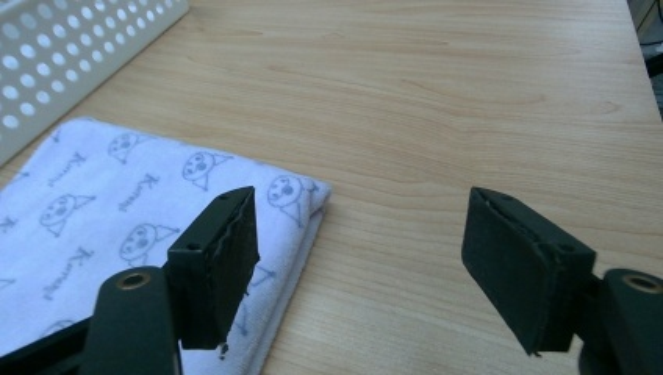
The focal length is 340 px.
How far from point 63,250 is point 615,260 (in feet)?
0.873

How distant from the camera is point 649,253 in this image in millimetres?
156

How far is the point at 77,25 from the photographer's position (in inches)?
10.97

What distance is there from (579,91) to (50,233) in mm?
331

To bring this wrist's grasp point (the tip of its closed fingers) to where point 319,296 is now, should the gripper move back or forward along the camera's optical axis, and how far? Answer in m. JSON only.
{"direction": "forward", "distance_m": 0.051}

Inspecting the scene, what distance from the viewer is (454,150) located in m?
0.209

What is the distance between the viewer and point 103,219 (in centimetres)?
17.9

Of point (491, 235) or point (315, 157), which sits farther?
point (315, 157)

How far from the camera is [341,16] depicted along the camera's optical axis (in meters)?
0.336

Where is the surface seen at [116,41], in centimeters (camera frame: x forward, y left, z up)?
(31.1, 19.8, 13.5)

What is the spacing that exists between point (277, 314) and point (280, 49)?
243 millimetres

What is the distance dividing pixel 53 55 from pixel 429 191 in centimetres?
30.5

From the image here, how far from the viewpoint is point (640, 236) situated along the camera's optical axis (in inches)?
6.35

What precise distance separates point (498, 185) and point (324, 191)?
0.320ft

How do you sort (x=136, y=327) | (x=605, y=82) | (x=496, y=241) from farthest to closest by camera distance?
(x=605, y=82)
(x=496, y=241)
(x=136, y=327)

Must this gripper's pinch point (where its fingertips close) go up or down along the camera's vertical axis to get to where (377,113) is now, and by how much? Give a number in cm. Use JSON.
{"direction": "up", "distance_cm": 5.9}

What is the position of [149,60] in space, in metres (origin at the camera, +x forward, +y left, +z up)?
(0.329, 0.177, 0.124)

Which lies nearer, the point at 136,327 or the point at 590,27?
the point at 136,327

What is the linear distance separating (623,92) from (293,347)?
258mm

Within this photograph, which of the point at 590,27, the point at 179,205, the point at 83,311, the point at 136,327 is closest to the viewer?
the point at 136,327

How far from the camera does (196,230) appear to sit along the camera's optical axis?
0.075 meters

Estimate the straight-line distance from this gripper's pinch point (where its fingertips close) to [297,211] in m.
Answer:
0.058

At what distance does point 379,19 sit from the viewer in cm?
32.2

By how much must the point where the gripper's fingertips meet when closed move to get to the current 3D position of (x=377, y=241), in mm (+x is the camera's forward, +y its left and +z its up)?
(65, -16, -22)

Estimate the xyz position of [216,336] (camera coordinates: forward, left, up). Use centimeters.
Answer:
(7.1, 2.4, -3.1)

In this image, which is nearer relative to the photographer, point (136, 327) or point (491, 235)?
point (136, 327)

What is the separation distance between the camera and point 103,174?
0.651 ft
